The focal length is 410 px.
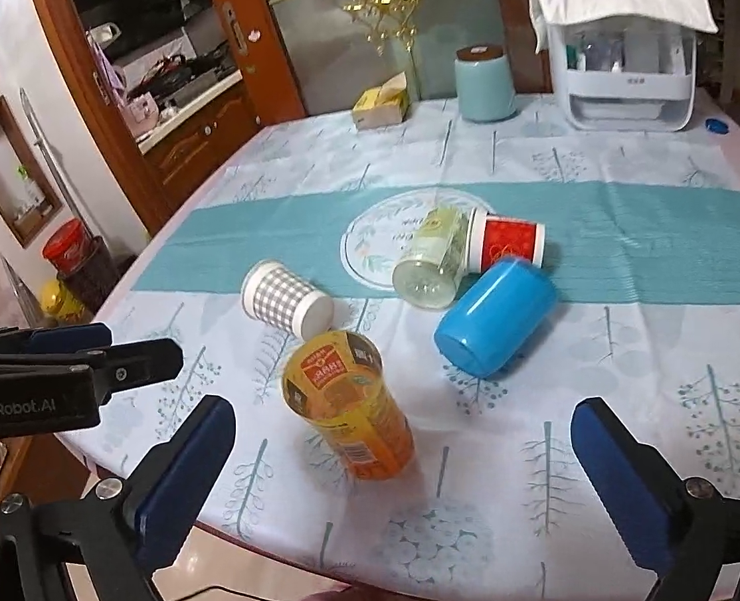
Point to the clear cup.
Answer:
(432, 265)

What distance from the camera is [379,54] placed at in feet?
3.250

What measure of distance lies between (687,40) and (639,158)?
28.9 centimetres

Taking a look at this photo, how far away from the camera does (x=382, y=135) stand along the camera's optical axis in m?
0.895

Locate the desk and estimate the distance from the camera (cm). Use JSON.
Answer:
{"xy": [651, 430], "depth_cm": 30.8}

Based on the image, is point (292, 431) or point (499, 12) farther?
point (499, 12)

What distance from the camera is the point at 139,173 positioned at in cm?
157.5

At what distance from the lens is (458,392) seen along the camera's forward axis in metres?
0.409

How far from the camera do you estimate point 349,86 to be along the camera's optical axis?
3.545ft

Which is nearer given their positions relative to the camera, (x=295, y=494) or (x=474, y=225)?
(x=295, y=494)

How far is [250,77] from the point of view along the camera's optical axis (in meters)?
1.121

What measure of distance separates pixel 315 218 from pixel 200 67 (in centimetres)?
221.7

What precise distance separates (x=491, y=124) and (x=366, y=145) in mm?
286

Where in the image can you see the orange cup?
[349, 404]

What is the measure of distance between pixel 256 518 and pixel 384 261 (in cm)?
38.1

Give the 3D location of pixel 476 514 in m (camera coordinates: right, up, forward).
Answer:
(0.091, -0.190, 0.317)

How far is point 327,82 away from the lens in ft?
3.548

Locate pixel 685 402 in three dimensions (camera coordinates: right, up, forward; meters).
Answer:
(0.314, -0.107, 0.310)

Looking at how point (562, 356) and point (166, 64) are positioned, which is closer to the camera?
point (562, 356)

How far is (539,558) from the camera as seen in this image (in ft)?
0.888
